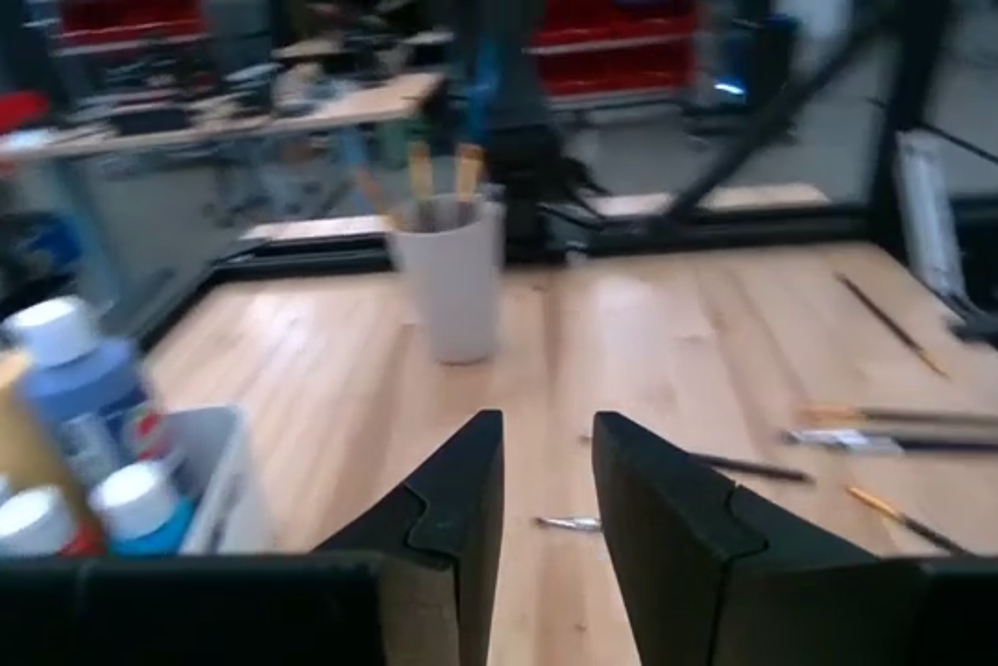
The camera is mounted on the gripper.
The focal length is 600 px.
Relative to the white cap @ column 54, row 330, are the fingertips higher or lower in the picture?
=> lower
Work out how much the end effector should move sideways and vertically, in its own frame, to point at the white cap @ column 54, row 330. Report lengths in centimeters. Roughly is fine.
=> left by 21 centimetres; down by 3 centimetres
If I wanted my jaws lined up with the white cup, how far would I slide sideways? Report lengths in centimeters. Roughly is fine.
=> left by 5 centimetres
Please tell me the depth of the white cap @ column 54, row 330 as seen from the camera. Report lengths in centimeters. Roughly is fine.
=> 27 centimetres
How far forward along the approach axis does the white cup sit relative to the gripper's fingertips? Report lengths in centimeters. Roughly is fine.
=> 33 centimetres
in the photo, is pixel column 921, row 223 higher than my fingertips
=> yes
